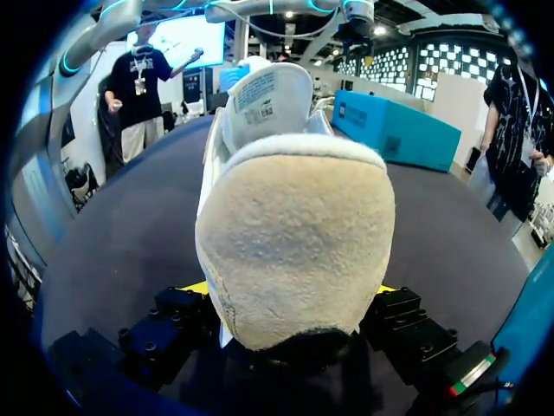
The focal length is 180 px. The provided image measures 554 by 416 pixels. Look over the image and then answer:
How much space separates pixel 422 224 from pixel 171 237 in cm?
31.6

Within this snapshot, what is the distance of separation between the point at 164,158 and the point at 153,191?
157 millimetres

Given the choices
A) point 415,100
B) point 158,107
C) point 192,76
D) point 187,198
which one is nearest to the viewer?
point 187,198

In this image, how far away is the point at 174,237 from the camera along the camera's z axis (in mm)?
168

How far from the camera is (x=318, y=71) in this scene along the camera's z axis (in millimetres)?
4680

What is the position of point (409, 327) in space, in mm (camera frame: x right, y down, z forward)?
(50, 47, 52)

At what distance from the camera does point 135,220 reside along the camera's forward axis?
182mm

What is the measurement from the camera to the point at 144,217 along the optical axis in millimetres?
186

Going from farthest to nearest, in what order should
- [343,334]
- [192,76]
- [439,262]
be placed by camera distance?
1. [192,76]
2. [439,262]
3. [343,334]

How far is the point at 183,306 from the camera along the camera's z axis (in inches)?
2.40

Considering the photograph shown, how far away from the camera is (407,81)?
12.413 ft

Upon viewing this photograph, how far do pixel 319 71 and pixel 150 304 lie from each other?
264.56 inches

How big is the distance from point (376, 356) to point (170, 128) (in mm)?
3889

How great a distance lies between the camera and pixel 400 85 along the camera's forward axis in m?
3.954

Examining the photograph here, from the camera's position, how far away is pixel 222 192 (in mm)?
54

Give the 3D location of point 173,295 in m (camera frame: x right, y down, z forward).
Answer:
(-0.054, 0.039, 0.067)

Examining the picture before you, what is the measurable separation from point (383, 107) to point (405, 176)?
151 mm

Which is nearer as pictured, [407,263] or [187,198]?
[407,263]

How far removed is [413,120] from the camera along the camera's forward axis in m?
0.297

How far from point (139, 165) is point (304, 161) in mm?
465

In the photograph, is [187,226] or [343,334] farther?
[187,226]

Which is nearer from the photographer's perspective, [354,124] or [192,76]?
[354,124]

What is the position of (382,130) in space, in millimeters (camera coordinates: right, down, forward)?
(198, -177, 324)
